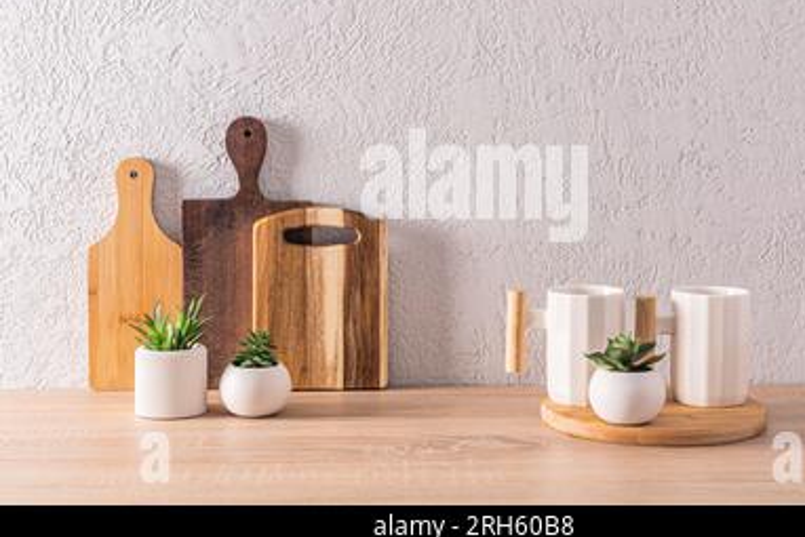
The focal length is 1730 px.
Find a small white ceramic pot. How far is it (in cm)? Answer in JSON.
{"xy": [171, 384], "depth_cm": 211.9}
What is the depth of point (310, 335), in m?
2.284
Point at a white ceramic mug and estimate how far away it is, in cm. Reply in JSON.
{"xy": [709, 346], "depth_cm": 212.6}
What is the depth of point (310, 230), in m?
2.318
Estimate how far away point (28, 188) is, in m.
2.293
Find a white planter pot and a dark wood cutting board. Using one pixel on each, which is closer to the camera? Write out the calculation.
White planter pot: at (626, 396), depth ≈ 201.9 cm
Dark wood cutting board: at (228, 245), depth ≈ 228.5 cm
Comparison: 201.9 < 228.5
Answer: white planter pot
